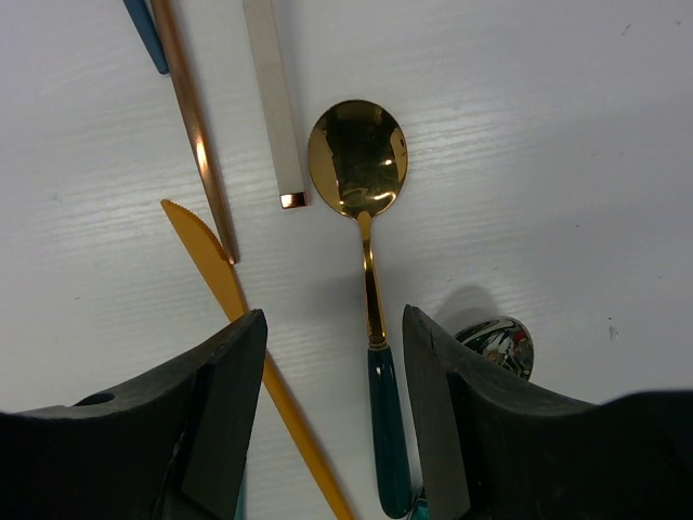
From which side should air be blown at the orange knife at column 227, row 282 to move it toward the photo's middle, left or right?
Left.
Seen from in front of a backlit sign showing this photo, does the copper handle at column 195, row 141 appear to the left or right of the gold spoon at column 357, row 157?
Left.
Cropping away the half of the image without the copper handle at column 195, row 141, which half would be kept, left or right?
Left.
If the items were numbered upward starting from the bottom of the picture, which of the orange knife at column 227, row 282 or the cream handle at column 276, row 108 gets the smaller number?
The orange knife.
